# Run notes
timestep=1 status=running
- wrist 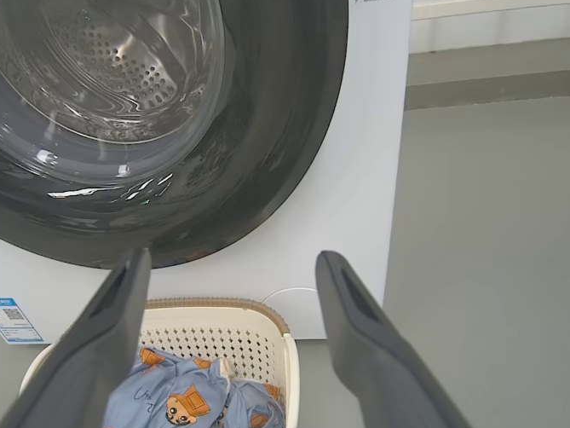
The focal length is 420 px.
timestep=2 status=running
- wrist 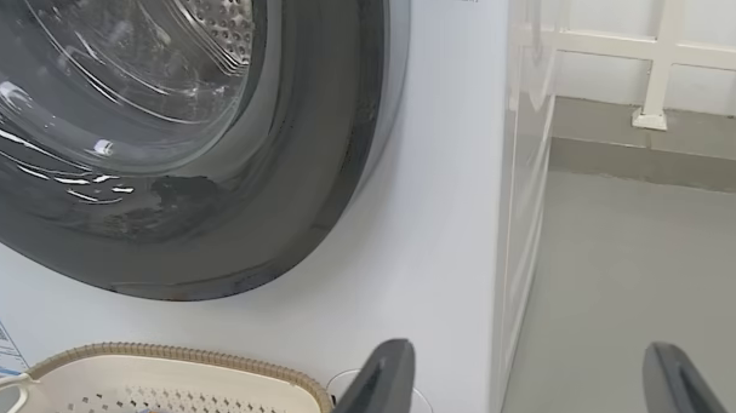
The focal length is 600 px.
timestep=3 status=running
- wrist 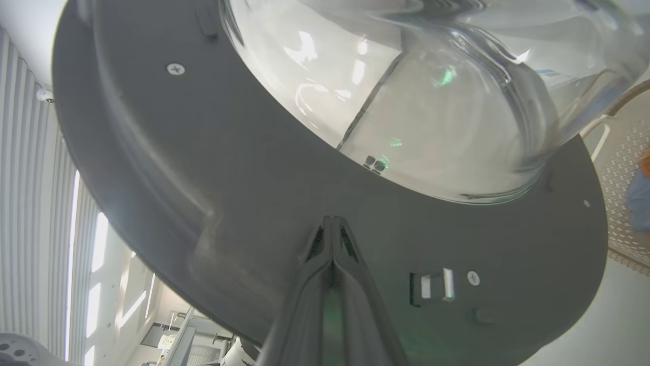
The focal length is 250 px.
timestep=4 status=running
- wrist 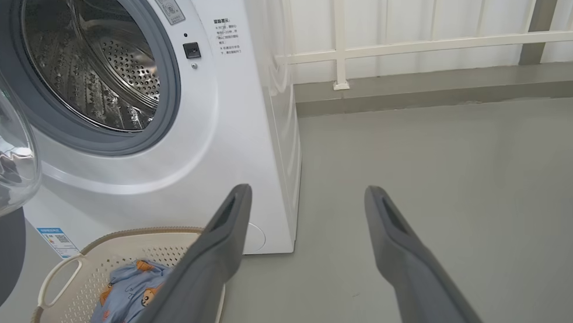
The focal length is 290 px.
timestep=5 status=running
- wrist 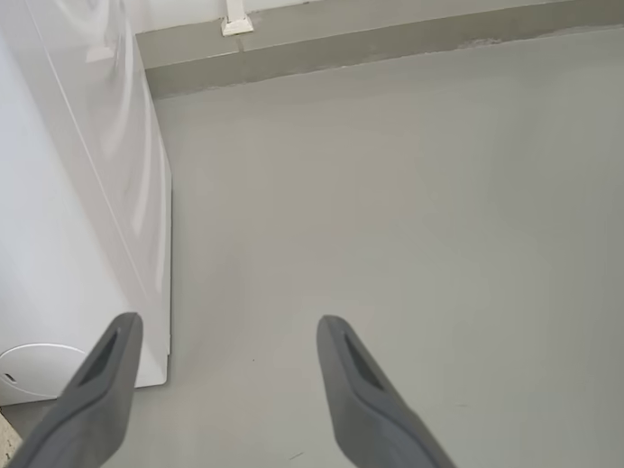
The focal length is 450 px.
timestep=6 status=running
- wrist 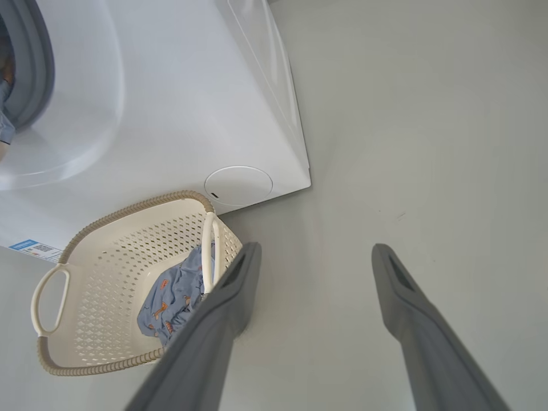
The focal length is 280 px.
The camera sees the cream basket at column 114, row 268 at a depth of 50.8 cm.
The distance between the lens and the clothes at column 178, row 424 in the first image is 45.0 cm.
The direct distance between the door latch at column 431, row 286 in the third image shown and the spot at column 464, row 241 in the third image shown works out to 3.7 cm.
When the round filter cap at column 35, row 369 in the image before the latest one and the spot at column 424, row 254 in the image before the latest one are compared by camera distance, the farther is the spot at column 424, row 254 in the image before the latest one.
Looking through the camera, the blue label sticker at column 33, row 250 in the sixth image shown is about 55.9 cm away.
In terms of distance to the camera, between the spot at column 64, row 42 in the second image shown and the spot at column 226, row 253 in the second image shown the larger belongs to the spot at column 64, row 42 in the second image shown.
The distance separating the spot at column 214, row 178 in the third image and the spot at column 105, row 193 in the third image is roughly 3.8 cm.
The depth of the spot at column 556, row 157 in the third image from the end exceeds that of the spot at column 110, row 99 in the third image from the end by 13.8 cm.
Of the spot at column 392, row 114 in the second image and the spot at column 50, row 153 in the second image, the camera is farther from the spot at column 50, row 153 in the second image.
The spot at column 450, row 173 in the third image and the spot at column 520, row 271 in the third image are 6.9 cm apart.
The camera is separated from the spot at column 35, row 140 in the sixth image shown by 36.1 cm.
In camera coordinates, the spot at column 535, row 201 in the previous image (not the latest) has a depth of 67.1 cm.
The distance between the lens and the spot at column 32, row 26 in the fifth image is 22.3 cm.
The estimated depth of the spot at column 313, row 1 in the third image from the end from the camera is 106.3 cm.
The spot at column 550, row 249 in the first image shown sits 71.5 cm from the camera.
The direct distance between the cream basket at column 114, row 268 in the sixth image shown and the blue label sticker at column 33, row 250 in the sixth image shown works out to 18.4 cm.
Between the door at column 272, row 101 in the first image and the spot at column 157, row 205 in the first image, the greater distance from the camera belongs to the spot at column 157, row 205 in the first image.
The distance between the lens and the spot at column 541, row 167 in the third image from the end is 72.7 cm.
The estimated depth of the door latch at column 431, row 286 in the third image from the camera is 11.5 cm.
